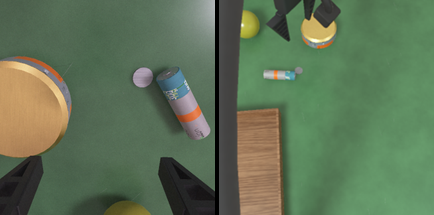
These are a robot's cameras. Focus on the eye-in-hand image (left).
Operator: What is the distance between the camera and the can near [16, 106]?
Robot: 0.144m
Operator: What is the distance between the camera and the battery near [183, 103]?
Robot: 0.170m
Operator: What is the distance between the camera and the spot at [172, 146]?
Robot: 0.211m
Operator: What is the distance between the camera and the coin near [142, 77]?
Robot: 0.177m
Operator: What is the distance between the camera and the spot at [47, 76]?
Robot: 0.141m
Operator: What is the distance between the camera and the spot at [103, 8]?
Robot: 0.155m
